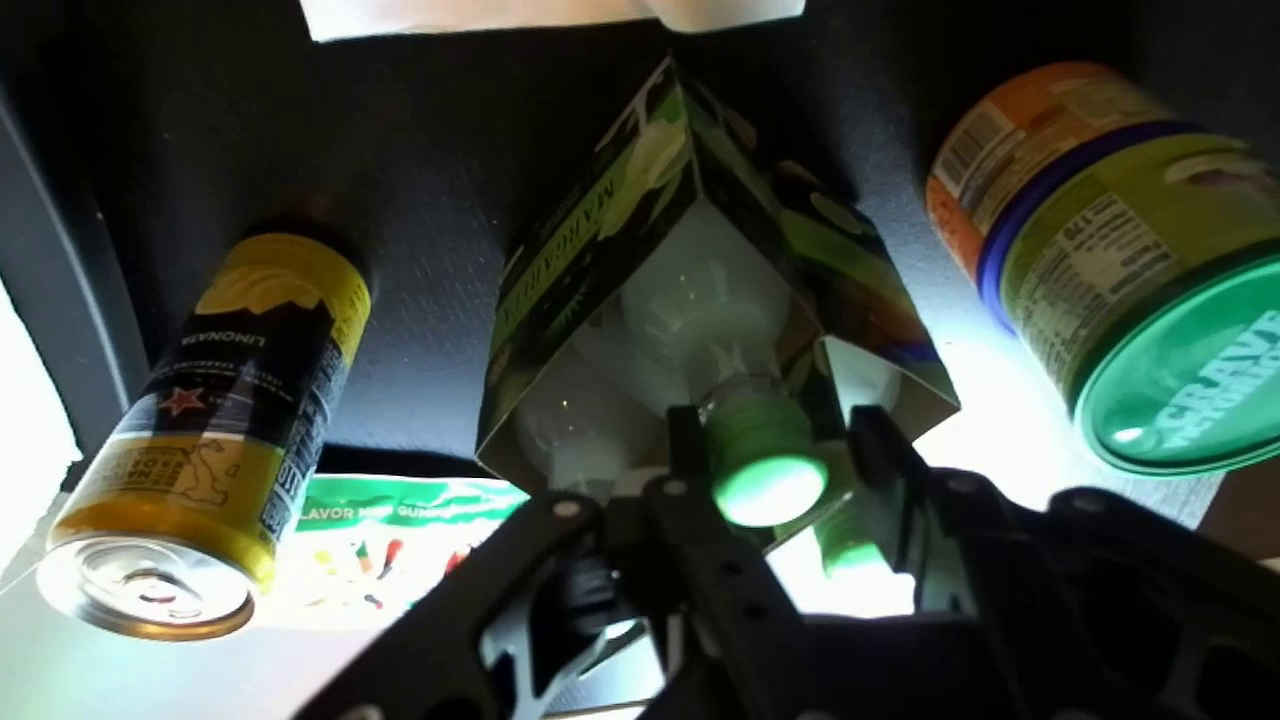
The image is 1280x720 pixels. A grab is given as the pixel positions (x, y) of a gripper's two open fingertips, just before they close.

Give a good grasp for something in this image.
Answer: [[43, 453], [331, 537]]

